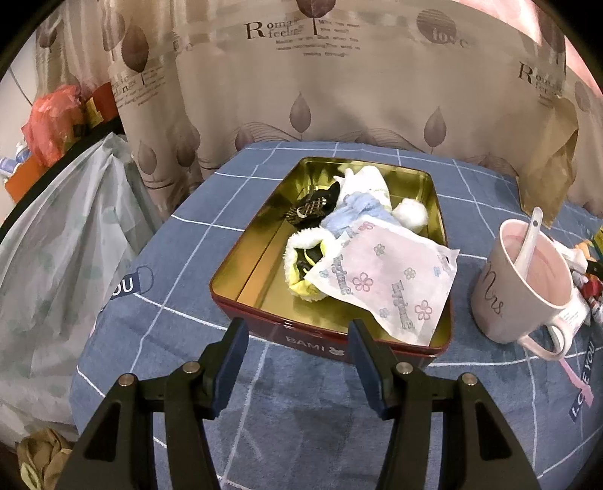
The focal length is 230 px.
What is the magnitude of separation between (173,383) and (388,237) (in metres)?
0.166

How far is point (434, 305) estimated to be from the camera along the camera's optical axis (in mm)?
133

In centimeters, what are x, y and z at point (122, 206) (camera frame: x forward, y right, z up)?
(50.0, -49.0, 15.0)

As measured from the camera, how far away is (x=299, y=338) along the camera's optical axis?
6.02 inches

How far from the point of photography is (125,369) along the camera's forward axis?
0.541ft

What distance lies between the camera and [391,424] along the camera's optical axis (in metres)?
0.124

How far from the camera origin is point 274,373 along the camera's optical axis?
0.536 feet

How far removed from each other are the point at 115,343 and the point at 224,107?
0.495 metres

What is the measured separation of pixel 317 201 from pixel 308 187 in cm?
7.7

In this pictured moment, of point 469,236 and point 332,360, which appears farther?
point 469,236

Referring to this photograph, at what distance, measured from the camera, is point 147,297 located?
8.72 inches

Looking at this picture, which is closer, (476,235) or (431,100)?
(476,235)

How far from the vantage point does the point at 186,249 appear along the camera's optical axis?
0.265 m

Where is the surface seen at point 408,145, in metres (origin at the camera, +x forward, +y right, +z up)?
(0.400, 0.233, 0.239)

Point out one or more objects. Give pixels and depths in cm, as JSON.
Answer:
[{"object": "blue checked tabletop", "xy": [302, 434], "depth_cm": 12.9}, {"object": "flower-printed pouch", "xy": [388, 279], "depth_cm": 15.2}]

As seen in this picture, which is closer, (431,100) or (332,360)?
(332,360)

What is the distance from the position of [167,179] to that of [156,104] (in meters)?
0.208

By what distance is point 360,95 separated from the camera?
350mm
